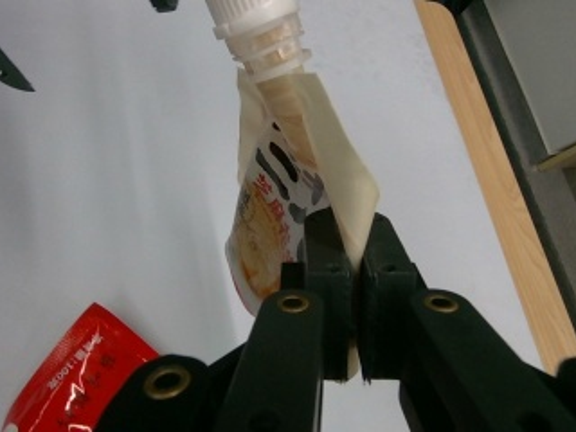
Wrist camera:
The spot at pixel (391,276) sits 7.5 cm from the camera.
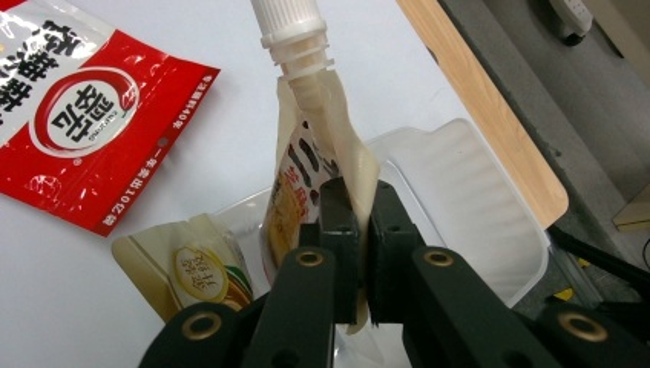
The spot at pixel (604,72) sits 153.9 cm from the camera.
